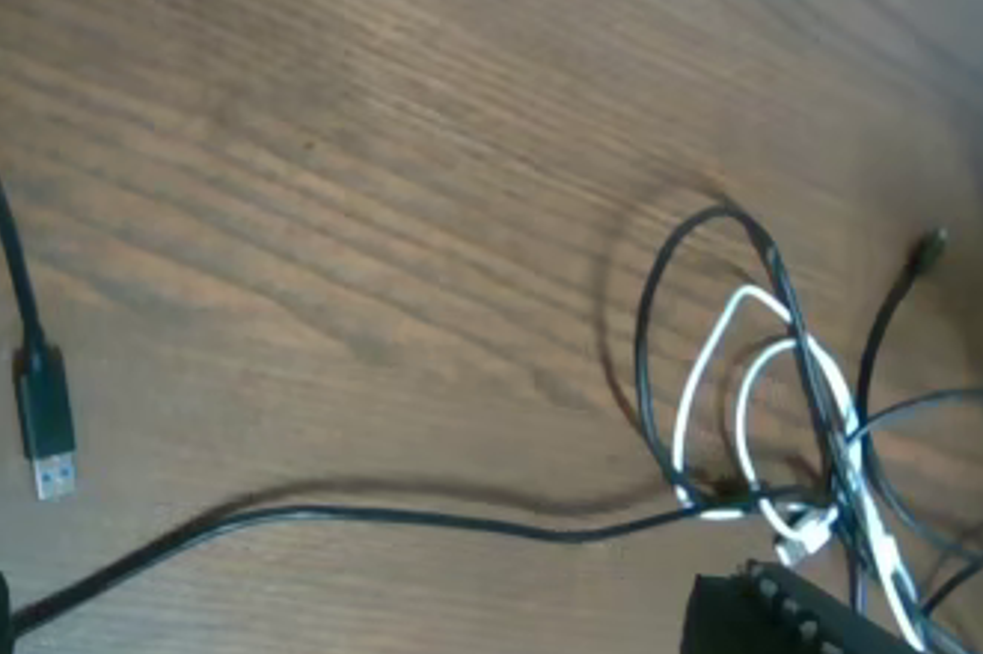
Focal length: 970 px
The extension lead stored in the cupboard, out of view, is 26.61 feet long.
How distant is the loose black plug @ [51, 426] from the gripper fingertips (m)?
0.22 meters
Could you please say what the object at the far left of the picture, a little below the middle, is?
It is a black USB plug on the end of a cable.
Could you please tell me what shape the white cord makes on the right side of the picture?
Curved loops
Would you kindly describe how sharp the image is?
The image is somewhat blurry, with little fine detail.
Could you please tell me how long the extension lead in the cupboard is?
26.61 feet
